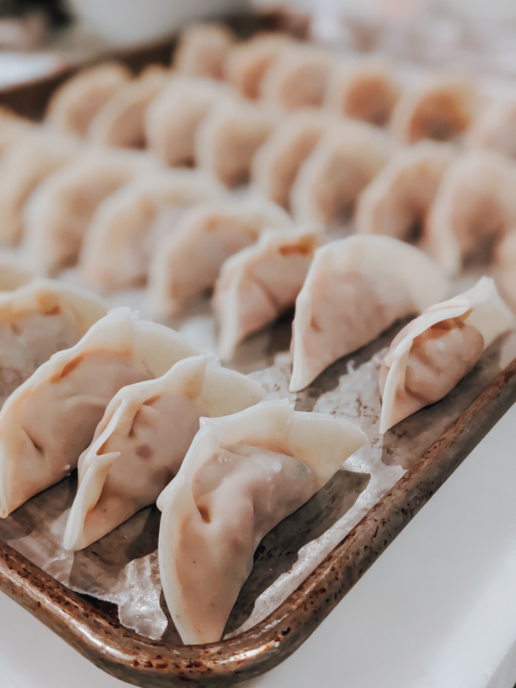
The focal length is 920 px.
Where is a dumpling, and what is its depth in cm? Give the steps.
Location: (238, 502)
Edges: (168, 607), (302, 411)
Size in pixels = √((302 - 168)² + (607 - 411)²) = 237 px
True size ≈ 6.8 cm
Depth = focal length × true size / size in pixels = 920 × 6.8 / 237 = 26.4 cm
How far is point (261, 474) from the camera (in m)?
0.267
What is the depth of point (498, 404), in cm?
28.1
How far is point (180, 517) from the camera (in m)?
0.254
